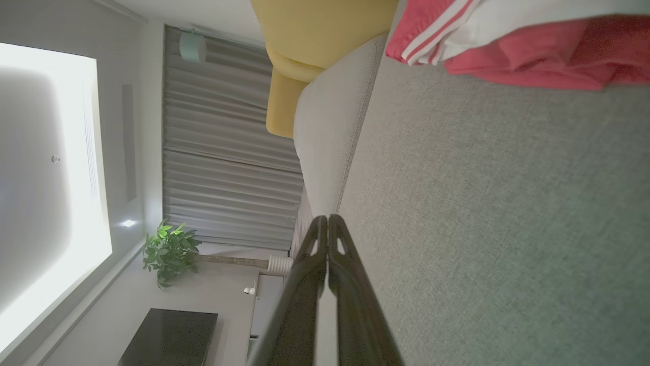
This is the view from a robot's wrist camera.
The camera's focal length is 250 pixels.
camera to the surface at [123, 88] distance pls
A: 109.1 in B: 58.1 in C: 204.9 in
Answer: A
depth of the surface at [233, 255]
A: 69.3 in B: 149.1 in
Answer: B
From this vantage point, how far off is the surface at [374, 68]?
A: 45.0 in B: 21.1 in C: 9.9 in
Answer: B
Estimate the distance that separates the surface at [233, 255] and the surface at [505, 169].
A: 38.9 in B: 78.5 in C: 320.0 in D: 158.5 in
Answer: D
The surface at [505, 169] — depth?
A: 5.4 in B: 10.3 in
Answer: A
